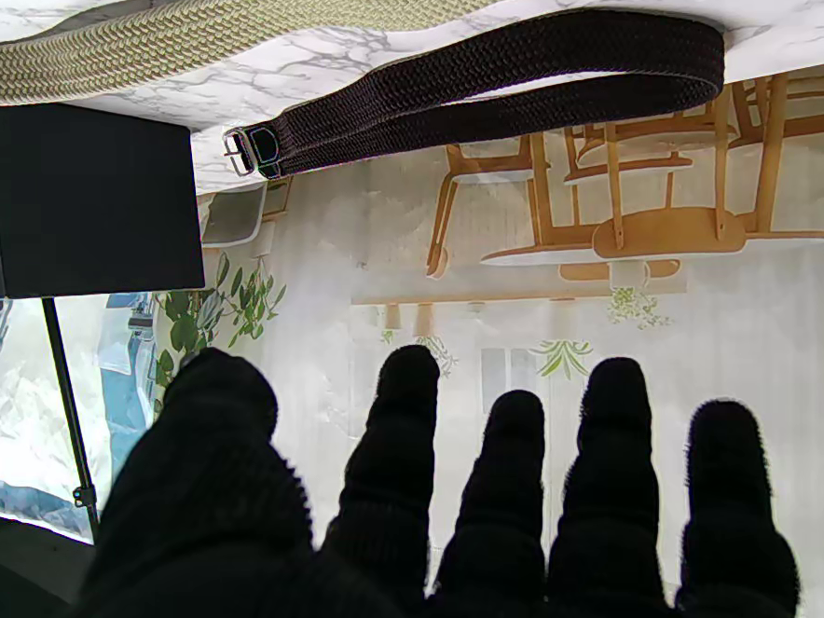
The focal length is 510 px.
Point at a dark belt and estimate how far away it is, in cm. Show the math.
Position in the image: (395, 113)
Edges: (267, 120), (722, 44)
Apparent span = √((722 - 267)² + (120 - 44)²) = 461 px
Physical span ≈ 35.8 cm
Distance from the camera = focal length · physical span / apparent span = 510 · 35.8 / 461 = 39.6 cm
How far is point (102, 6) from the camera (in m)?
0.254
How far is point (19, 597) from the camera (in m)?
2.236
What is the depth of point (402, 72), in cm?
34.3
